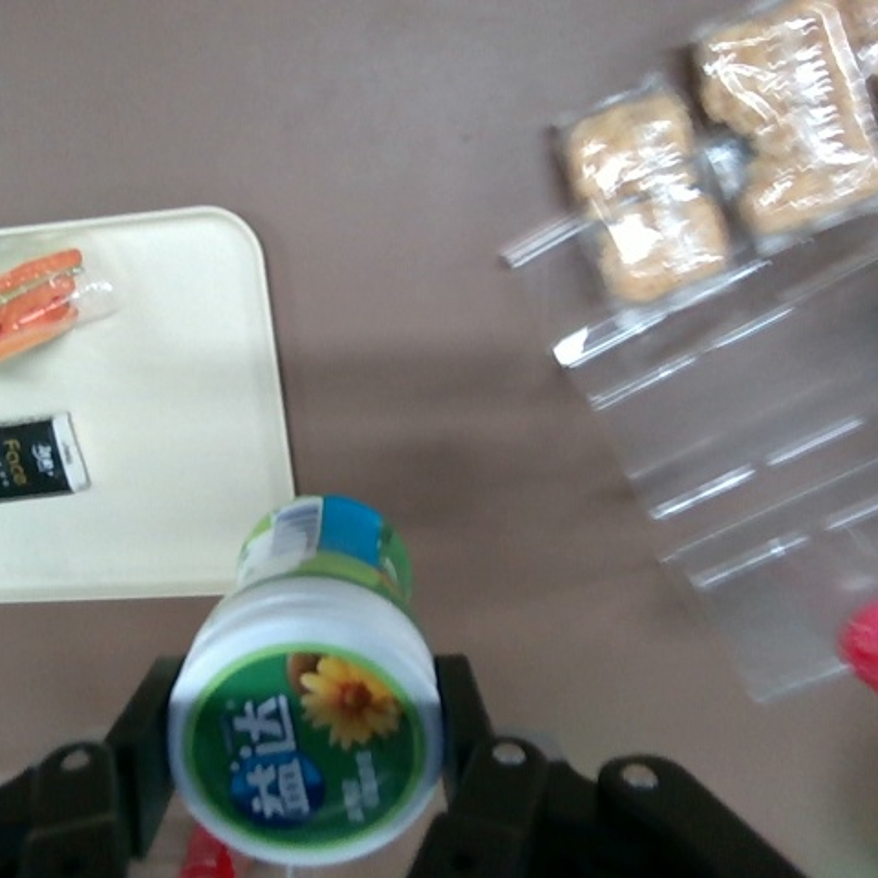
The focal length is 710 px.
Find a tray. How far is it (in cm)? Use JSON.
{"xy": [198, 549], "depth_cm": 51.5}
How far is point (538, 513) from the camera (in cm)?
48.4
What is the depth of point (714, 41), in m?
0.358
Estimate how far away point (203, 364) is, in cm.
47.2
